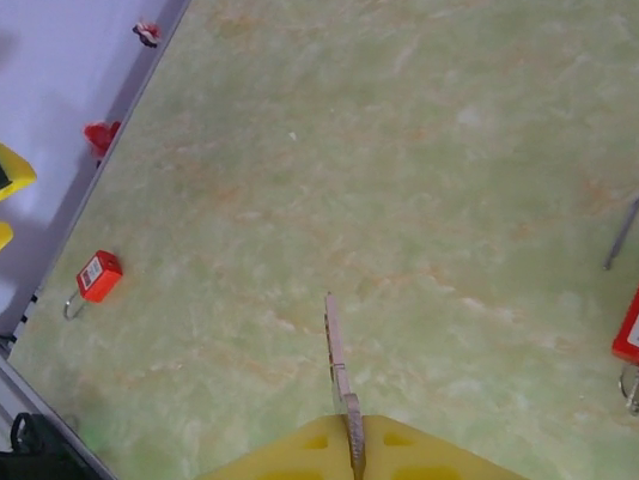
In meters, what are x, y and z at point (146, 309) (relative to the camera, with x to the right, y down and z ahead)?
(-0.178, 0.072, 0.487)

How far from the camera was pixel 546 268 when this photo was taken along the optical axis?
0.940 feet

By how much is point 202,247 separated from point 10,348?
1.206 ft

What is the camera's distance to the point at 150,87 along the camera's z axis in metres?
0.649

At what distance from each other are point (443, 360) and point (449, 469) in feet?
0.805

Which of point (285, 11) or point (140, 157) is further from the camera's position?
point (140, 157)

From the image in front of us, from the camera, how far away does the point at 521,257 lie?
0.297 metres

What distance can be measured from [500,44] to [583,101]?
89 millimetres

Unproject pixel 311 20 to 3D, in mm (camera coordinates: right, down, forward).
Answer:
(-8, -236, 510)

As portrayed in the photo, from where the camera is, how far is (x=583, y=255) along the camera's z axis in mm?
277

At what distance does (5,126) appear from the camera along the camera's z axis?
0.637 m

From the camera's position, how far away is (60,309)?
576 mm

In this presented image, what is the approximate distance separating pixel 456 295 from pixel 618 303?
3.81 inches

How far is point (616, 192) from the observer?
0.279 metres

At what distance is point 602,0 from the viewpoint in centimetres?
33.2

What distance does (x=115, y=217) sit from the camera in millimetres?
581

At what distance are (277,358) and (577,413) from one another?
219 mm

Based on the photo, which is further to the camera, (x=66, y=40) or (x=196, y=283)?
(x=66, y=40)

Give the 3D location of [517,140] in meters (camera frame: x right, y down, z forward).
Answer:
(0.142, -0.071, 0.329)

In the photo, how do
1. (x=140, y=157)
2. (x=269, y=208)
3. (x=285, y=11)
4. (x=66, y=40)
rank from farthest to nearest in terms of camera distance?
(x=66, y=40) → (x=140, y=157) → (x=285, y=11) → (x=269, y=208)

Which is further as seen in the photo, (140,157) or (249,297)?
(140,157)

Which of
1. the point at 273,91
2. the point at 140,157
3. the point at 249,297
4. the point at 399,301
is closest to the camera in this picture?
the point at 399,301

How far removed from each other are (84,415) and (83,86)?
465 millimetres
